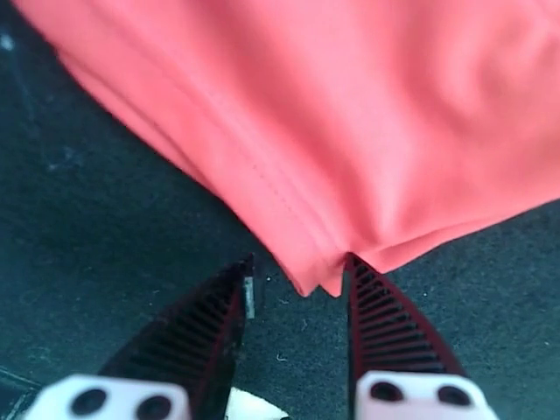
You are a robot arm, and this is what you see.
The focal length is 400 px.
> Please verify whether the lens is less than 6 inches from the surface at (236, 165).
Yes
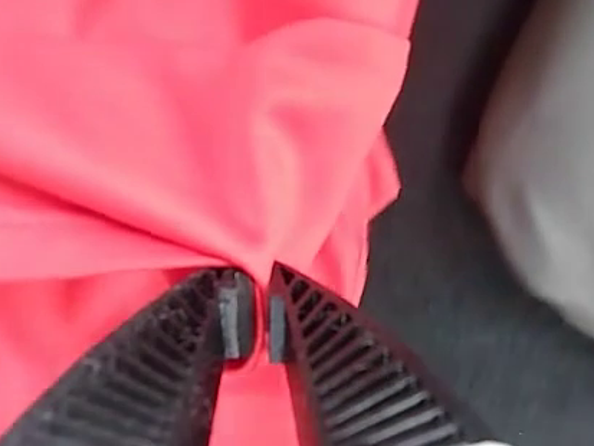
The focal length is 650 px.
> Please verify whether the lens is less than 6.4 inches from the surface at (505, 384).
No
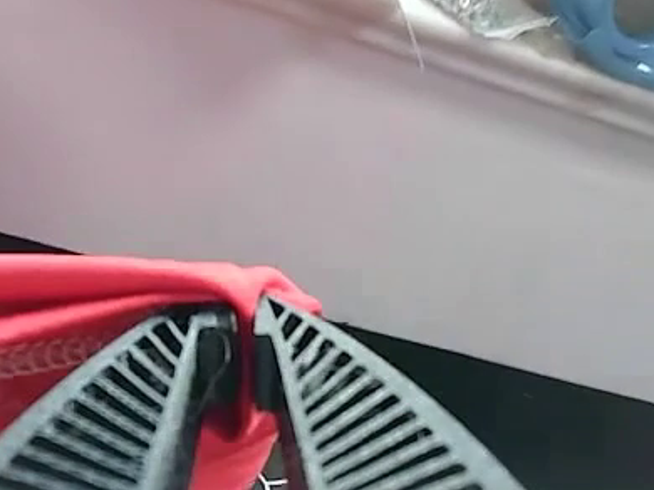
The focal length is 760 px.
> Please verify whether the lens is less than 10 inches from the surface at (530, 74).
No
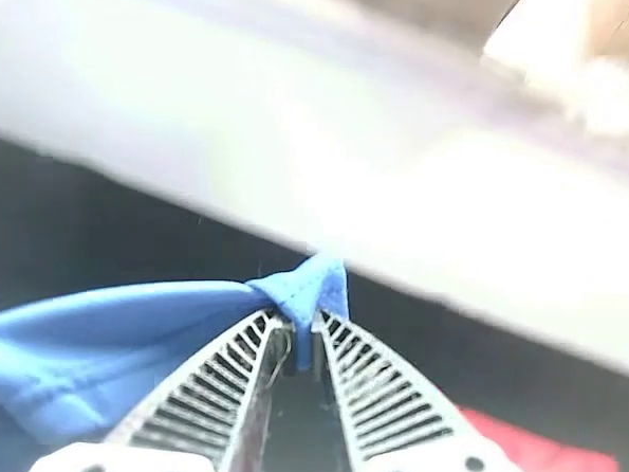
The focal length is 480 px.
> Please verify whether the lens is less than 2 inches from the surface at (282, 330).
No
